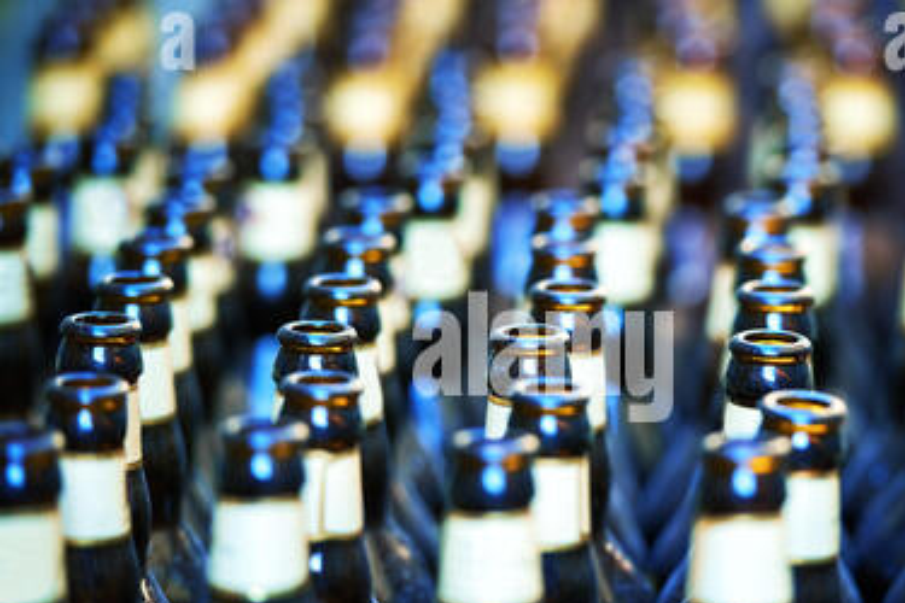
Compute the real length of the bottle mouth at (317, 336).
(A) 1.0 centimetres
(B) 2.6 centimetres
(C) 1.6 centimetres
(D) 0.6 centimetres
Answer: (B)
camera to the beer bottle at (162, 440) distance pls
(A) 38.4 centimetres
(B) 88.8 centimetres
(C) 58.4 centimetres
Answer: (B)
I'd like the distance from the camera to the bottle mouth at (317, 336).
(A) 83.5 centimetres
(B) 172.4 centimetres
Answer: (A)
